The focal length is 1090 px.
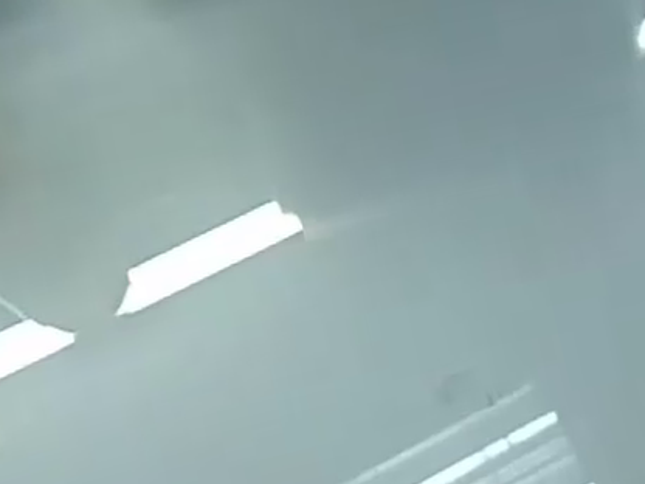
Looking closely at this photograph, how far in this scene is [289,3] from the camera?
1.999ft

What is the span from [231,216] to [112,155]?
8.0 centimetres

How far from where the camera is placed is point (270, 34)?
2.028 feet

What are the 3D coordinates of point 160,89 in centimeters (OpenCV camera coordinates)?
(-8.7, -8.4, 61.1)

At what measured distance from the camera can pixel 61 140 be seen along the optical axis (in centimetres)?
59.5

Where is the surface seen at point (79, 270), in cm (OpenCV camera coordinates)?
(-12.9, 1.4, 61.9)

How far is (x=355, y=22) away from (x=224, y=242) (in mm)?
148

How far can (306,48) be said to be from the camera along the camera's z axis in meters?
0.63

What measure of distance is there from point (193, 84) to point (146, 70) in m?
0.03

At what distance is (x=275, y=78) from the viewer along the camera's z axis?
63.3 centimetres

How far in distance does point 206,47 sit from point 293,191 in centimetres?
10.4

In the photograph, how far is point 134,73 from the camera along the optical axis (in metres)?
0.60

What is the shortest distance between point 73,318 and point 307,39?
0.20 m

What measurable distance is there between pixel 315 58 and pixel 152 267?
0.492ft

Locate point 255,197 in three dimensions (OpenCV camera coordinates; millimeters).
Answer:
(-39, -27, 658)

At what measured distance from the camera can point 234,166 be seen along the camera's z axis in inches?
25.55

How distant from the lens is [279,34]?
619 mm

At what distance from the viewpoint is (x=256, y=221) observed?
66.1cm
